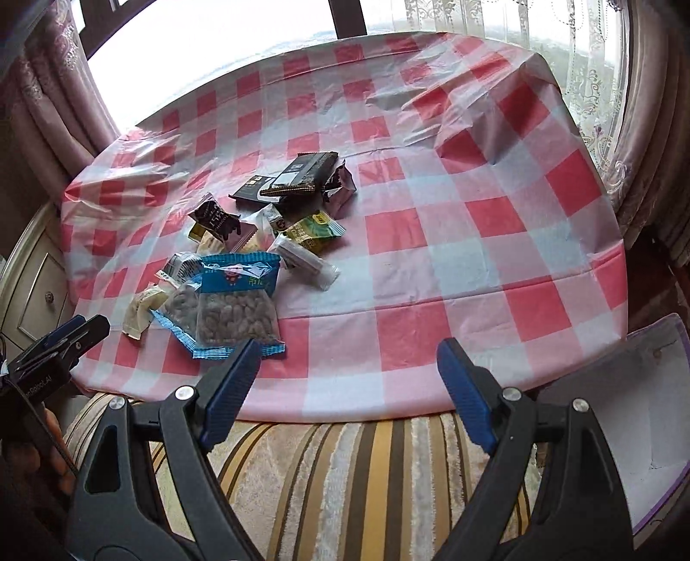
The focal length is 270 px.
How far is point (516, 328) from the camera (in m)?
0.18
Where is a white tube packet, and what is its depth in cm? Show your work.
Position in the image: (319, 271)
Edges: (273, 242), (334, 281)
Span in the image = sqrt((334 - 273)**2 + (281 - 242)**2) = 72 px
True span ~ 6.7 cm
Distance = focal length * true span / span in the image = 270 * 6.7 / 72 = 25.1 cm
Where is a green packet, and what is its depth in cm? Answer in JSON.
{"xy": [315, 230], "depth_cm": 26.5}
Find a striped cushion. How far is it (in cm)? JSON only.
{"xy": [384, 490], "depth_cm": 10.3}
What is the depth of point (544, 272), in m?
0.20
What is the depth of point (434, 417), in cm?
15.3
